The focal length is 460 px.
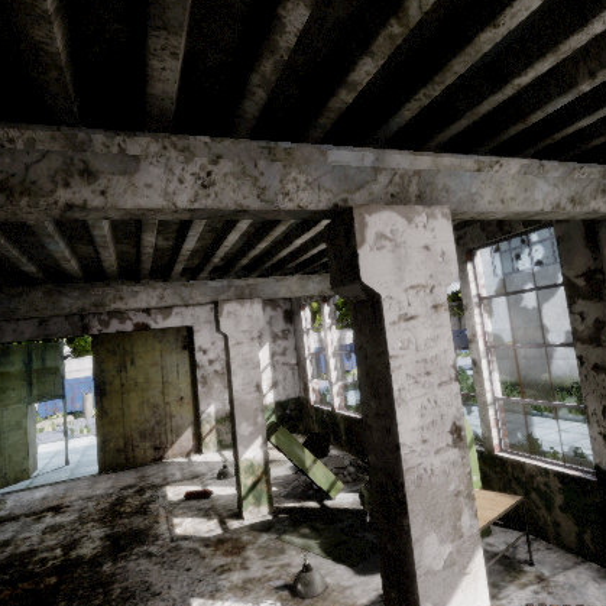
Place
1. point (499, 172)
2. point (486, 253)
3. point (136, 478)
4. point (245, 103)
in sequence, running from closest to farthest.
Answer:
point (245, 103), point (499, 172), point (136, 478), point (486, 253)

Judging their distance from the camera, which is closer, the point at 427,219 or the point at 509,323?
the point at 427,219

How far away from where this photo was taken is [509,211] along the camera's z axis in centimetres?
384

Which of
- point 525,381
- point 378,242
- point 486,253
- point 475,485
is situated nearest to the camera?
point 378,242

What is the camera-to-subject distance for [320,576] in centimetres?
590

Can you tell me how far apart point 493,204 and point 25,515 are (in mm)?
11649

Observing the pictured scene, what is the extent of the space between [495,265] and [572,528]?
16092mm

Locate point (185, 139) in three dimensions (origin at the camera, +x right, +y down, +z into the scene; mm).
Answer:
(-686, -982, 2795)

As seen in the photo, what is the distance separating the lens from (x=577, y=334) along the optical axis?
17.4 ft

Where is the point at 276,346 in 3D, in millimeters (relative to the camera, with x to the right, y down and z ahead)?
(-785, 1397, 15534)

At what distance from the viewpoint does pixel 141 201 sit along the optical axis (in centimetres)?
285

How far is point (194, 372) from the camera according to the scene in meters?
14.9

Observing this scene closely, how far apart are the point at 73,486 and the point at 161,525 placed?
5097mm

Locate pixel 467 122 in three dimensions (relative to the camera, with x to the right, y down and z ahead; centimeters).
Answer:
(123, -135, 327)

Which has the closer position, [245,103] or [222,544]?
[245,103]

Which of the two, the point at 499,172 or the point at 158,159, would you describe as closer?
the point at 158,159

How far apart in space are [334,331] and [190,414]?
209 inches

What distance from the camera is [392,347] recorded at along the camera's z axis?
3151 millimetres

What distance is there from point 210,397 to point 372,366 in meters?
12.0

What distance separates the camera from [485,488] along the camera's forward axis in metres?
7.17

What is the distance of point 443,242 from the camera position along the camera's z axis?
338cm

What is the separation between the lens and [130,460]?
14130 mm

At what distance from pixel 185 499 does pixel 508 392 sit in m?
12.9
